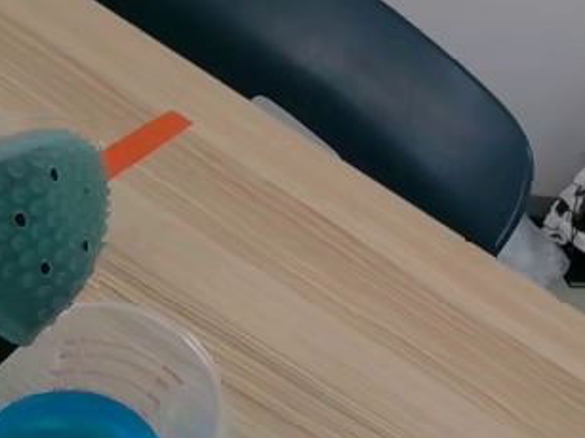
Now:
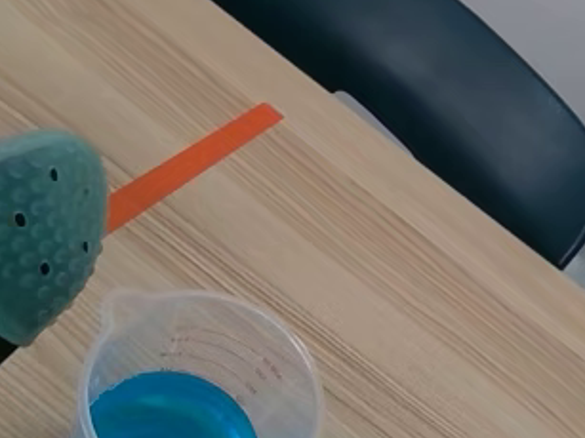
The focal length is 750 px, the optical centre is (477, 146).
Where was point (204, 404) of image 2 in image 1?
[105, 421]
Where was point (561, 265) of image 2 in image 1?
[497, 253]
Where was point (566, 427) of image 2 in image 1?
[506, 412]
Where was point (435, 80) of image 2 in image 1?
[352, 76]
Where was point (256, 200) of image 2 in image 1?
[163, 209]
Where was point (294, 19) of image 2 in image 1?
[202, 25]
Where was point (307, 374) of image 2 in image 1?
[208, 376]
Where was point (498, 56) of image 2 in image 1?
[414, 46]
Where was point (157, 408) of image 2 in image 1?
[52, 430]
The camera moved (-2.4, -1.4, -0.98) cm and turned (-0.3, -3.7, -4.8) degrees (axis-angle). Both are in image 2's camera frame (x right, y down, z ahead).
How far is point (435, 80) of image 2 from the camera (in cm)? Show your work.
In image 1: (352, 76)
Lens distortion: small
With the camera's turn undone = (352, 76) rotated by (0.3, 3.7, 4.8) degrees = (408, 65)
Disparity in x = 408 - 435 = -27 px
Pixels from centre = 408 - 477 = -69 px
Depth = (focal length * move right - pixels from centre * move ahead) / disparity = (750 * (-2.4) - (-69) * (-0.98)) / (-27) = (-1800 - 67.62) / (-27) = -1867.62 / (-27) = 69.2 cm
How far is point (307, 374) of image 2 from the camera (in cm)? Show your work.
In image 1: (208, 376)
Lens distortion: small
With the camera's turn undone = (208, 376) rotated by (0.3, 3.7, 4.8) degrees = (244, 346)
Disparity in x = 244 - 307 = -63 px
Pixels from centre = 244 - 477 = -233 px
Depth = (focal length * move right - pixels from centre * move ahead) / disparity = (750 * (-2.4) - (-233) * (-0.98)) / (-63) = (-1800 - 228.34) / (-63) = -2028.34 / (-63) = 32.2 cm
